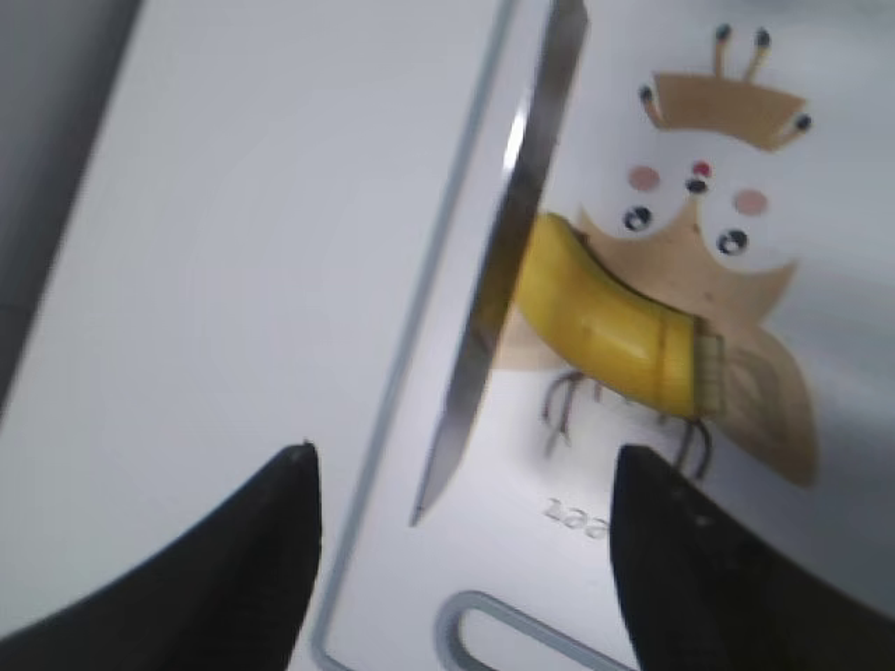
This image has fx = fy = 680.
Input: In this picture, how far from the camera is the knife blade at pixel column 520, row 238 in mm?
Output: The distance from the camera to the knife blade at pixel column 520, row 238 comes out to 272 mm.
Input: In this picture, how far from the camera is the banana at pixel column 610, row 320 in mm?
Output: The distance from the camera to the banana at pixel column 610, row 320 comes out to 247 mm.
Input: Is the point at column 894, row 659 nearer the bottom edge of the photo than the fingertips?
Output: Yes.
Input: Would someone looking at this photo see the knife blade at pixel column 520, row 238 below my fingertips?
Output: No.
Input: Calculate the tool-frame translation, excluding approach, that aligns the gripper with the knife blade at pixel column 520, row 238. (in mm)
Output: Getting the TCP in line with the knife blade at pixel column 520, row 238 takes 24 mm right and 6 mm up.
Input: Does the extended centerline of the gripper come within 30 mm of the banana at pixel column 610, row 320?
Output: No
